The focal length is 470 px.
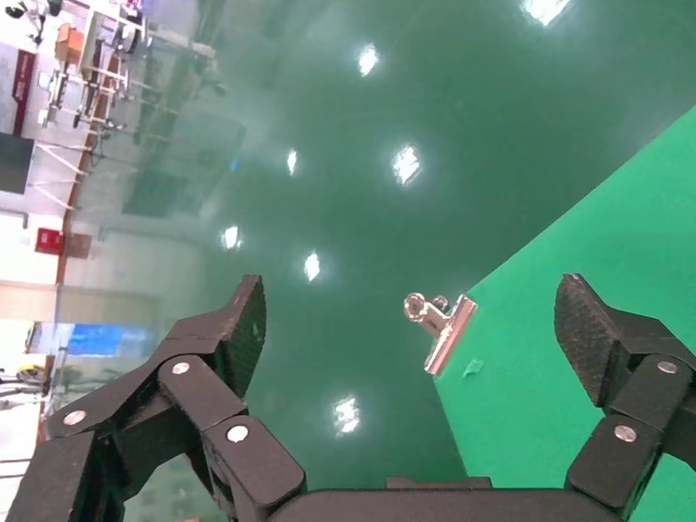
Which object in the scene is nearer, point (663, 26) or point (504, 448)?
point (663, 26)

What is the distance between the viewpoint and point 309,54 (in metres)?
0.681

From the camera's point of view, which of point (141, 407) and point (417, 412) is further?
point (417, 412)

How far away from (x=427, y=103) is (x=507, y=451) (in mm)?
325

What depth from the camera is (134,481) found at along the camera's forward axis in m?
0.106

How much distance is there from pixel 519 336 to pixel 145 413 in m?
0.303

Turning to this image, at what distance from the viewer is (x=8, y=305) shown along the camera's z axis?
3.650 metres

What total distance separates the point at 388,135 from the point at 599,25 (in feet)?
0.753

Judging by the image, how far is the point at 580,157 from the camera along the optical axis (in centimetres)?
32.8

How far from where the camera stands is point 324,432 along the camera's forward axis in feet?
1.773

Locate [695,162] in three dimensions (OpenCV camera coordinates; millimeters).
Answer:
(208, -59, 267)

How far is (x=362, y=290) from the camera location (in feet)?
1.685

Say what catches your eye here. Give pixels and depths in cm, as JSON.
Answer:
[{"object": "metal binder clip", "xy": [445, 331], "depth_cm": 40.6}]

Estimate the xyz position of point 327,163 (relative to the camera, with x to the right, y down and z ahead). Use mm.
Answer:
(-24, -123, 604)

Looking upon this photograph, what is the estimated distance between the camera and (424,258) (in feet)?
1.453

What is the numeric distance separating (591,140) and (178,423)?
1.063 feet

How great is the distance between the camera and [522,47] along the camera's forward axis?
38.0 cm

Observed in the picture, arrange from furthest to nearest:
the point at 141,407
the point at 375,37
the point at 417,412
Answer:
the point at 375,37
the point at 417,412
the point at 141,407
